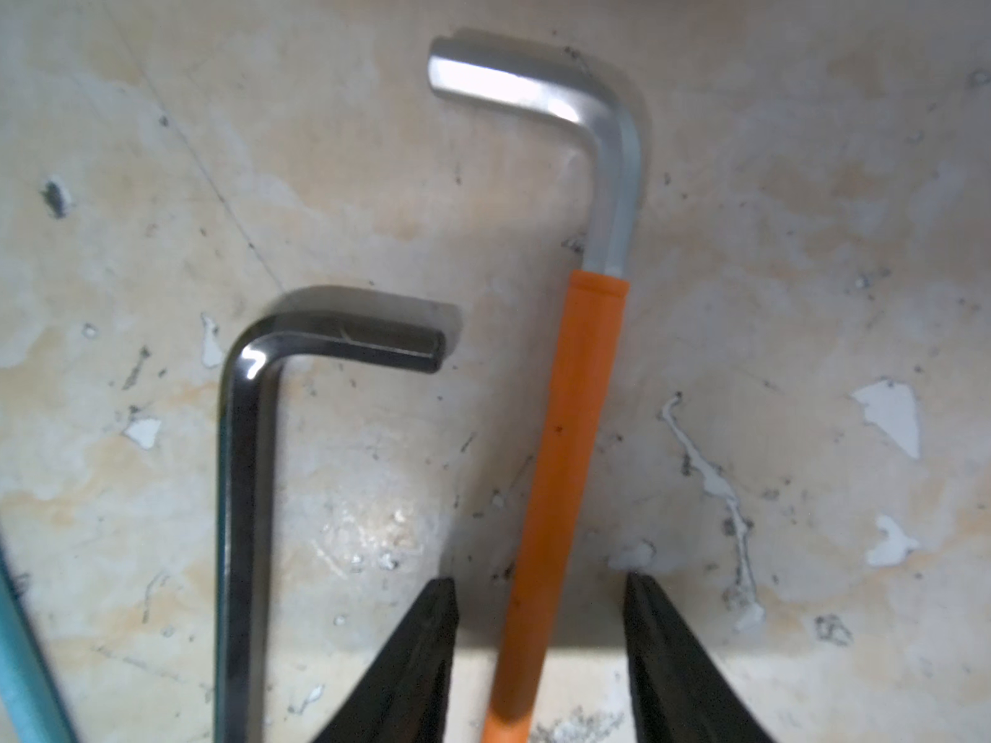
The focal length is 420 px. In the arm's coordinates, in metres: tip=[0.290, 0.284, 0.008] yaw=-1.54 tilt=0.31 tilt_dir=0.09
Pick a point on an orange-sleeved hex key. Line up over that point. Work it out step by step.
Orange-sleeved hex key: pixel (481, 73)
Going straight down, the gripper lands at: (522, 602)
Gap right in the image ≈ -0.008 m
Gap up in the image ≈ 0.100 m
Image right, in the arm's axes = (cos(yaw), sin(yaw)) = (cos(-1.54), sin(-1.54)) = (0.031, -1.000)
Image up, in the arm's axes = (-sin(yaw), cos(yaw)) = (1.000, 0.031)
Move = gap right * image right + gap up * image up = -0.008 * (0.031, -1.000) + 0.100 * (1.000, 0.031) = (0.100, 0.011) m
New position = tip + move = (0.290, 0.284) + (0.100, 0.011) = (0.390, 0.295) m
Length of the move = sqrt(0.100^2 + 0.011^2) = 0.101 m
Lined up before the move (within 0.02 m)? 0.101 >= 0.02, so no
